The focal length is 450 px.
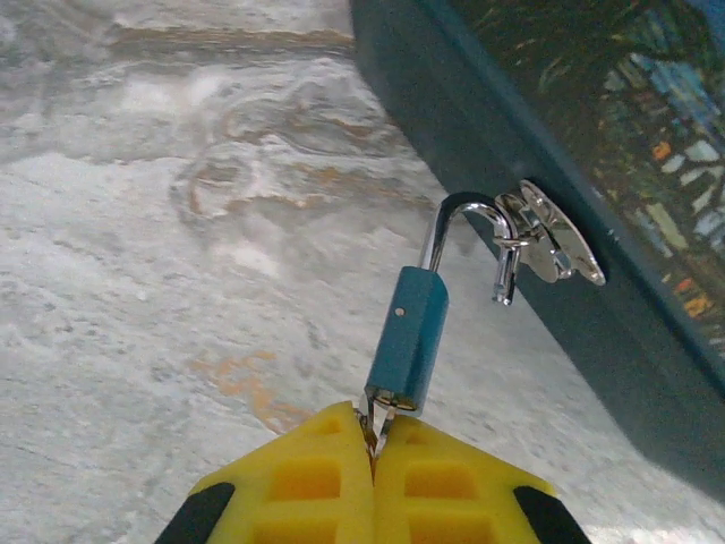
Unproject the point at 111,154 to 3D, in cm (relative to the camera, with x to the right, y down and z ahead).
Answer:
(-8.8, -4.1, 15.2)

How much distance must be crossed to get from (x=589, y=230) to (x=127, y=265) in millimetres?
140

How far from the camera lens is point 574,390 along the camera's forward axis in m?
0.14

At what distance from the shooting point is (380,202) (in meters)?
0.14

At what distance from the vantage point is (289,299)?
14.5 cm

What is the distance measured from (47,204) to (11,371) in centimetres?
5.8

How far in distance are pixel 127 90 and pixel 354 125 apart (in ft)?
0.26

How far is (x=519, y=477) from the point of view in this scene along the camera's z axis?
65 mm

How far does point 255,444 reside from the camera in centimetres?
14.2

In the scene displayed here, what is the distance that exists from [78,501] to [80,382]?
3.9 cm

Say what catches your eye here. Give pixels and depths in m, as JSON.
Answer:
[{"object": "key", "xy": [372, 428], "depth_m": 0.082}, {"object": "padlock", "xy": [406, 340], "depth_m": 0.080}, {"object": "hasp", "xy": [549, 231], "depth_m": 0.084}]

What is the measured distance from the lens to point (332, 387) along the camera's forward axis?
0.14 metres

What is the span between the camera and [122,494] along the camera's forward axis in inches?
5.66

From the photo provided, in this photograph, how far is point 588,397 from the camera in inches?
5.40

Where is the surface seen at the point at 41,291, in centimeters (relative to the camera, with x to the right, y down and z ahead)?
(-11.1, 0.7, 15.0)
